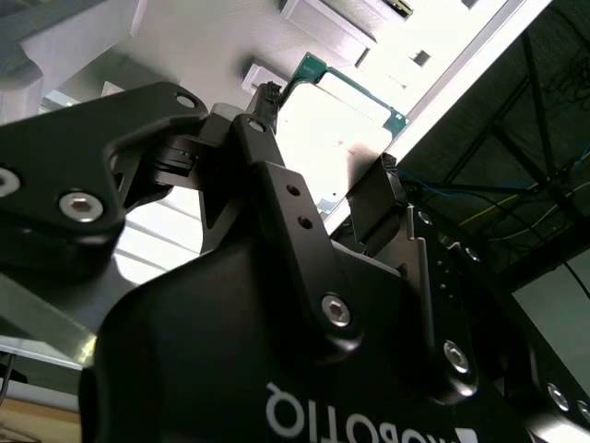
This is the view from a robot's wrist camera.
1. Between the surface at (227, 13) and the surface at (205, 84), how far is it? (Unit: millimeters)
approx. 46 mm
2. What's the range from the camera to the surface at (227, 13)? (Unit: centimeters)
approx. 20.8 cm
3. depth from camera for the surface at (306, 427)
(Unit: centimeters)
approx. 5.8 cm
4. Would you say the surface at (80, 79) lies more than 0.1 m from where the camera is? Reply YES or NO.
YES
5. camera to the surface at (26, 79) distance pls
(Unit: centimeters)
approx. 10.2 cm
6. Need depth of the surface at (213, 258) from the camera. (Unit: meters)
approx. 0.076 m
